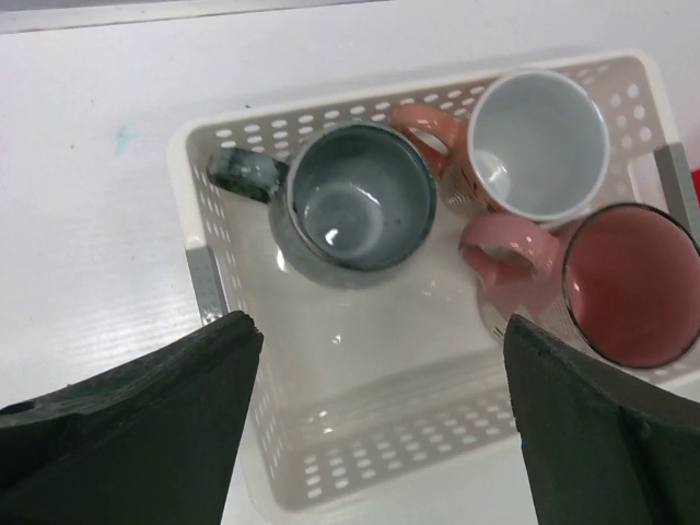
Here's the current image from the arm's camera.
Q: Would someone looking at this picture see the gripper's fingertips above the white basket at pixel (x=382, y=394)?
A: Yes.
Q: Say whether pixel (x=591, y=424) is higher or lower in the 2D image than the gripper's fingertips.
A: In the 2D image, pixel (x=591, y=424) appears lower than the gripper's fingertips.
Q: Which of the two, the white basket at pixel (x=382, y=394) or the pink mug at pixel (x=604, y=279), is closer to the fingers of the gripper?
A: My pick is the pink mug.
